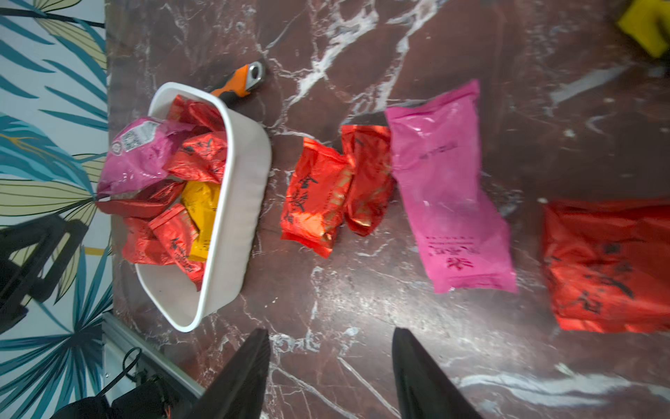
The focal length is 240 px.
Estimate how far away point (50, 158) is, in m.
0.494
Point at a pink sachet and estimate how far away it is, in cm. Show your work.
Pixel: (459, 227)
Edges: (430, 101), (468, 287)
Size in pixels = √((468 - 430)² + (287 - 101)²) = 190 px
True size ≈ 11.8 cm
Depth = focal length · true size / size in pixels = 240 · 11.8 / 190 = 14.9 cm
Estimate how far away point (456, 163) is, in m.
0.136
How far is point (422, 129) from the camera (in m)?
0.152
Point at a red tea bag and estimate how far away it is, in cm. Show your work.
Pixel: (366, 141)
Edges: (367, 125), (371, 232)
Size in pixels = √((371 - 367)² + (232 - 125)²) = 107 px
True size ≈ 8.2 cm
Depth = focal length · true size / size in pixels = 240 · 8.2 / 107 = 18.4 cm
